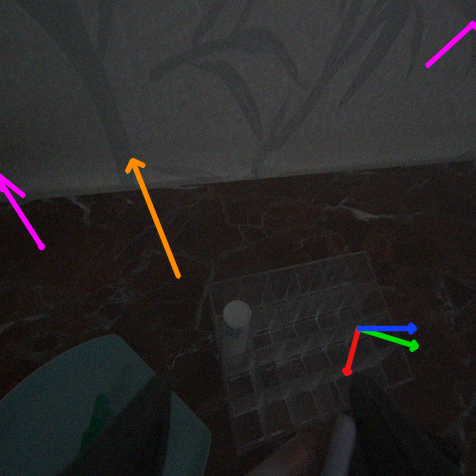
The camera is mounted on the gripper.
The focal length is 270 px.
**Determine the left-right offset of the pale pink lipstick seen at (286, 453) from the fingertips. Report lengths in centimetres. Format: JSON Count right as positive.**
{"right_cm": 1.9}

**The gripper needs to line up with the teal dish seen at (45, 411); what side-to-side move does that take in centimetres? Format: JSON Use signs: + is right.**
{"right_cm": -16.2}

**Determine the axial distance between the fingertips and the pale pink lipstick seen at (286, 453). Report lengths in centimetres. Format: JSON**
{"result_cm": 4.2}

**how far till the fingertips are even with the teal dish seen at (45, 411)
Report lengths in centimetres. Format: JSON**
{"result_cm": 6.1}

